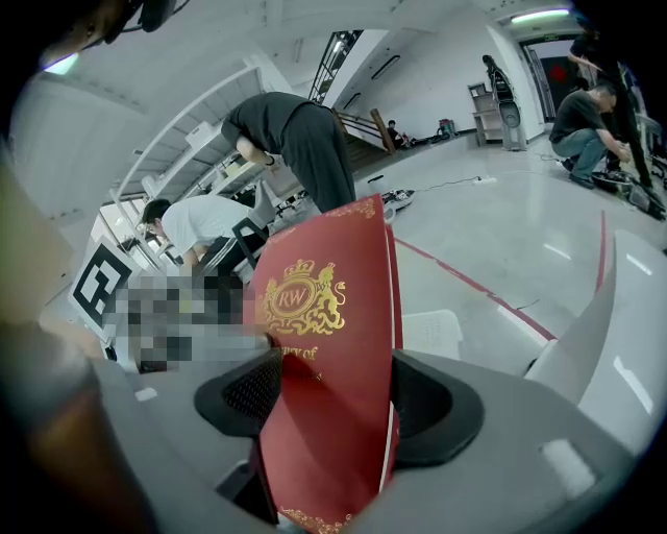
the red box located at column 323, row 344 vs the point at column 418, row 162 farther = point at column 418, row 162
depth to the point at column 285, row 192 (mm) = 1253
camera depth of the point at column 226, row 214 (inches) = 31
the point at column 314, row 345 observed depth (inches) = 4
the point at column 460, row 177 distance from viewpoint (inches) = 49
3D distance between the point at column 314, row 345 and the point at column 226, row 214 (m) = 0.98
